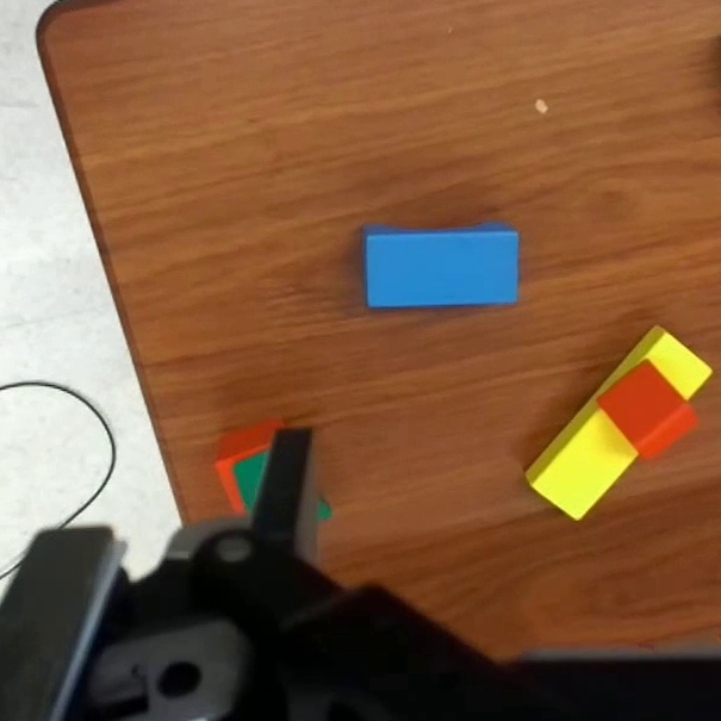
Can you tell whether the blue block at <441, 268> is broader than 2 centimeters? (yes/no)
yes
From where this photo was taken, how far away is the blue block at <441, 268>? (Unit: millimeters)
363 millimeters
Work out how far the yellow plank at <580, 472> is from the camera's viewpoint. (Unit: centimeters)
39.9 centimeters
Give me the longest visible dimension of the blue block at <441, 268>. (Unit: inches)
2.5 inches
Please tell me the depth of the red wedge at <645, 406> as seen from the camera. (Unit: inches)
14.9 inches
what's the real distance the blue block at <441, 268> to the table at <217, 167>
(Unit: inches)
4.1 inches
